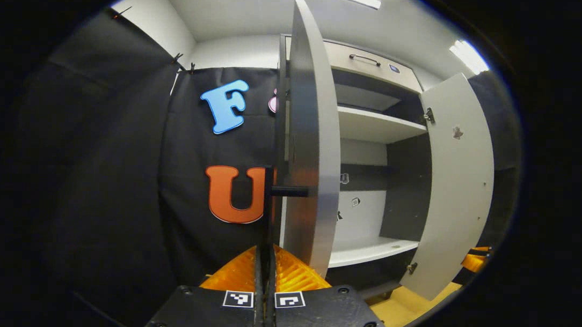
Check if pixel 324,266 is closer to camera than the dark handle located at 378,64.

yep

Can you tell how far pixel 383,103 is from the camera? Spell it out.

fifty-three centimetres

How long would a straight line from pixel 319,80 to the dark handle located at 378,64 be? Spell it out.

forty-five centimetres

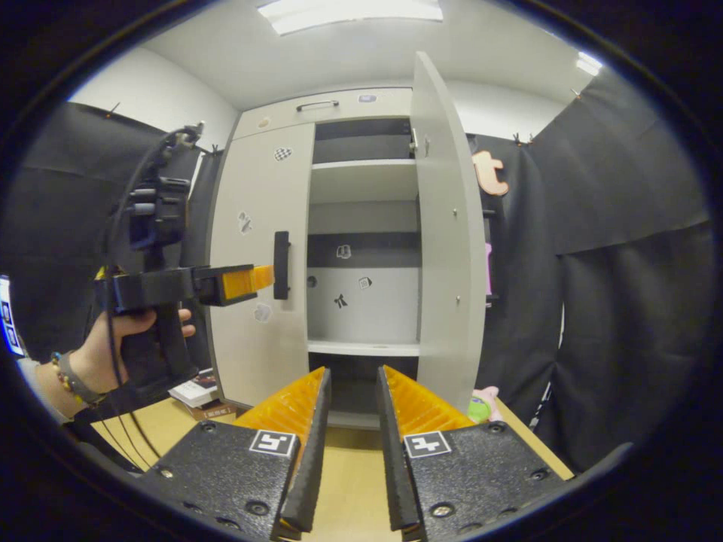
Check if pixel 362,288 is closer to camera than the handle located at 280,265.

nope

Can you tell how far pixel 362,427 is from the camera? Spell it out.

fifty-one centimetres

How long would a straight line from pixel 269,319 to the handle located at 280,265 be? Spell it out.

fourteen centimetres

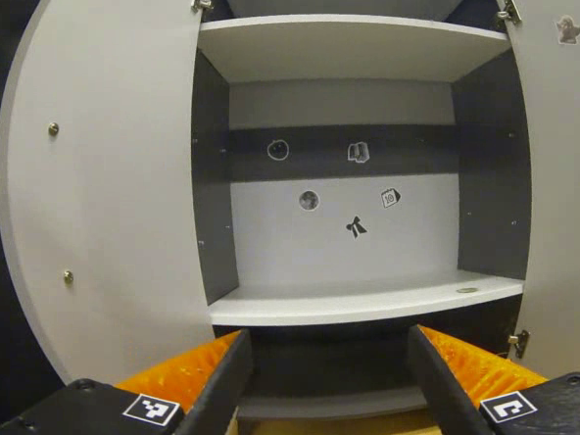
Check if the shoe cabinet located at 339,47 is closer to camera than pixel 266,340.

yep

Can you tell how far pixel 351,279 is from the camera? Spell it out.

fifty-seven centimetres

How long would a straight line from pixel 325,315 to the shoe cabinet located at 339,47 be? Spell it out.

thirty-eight centimetres

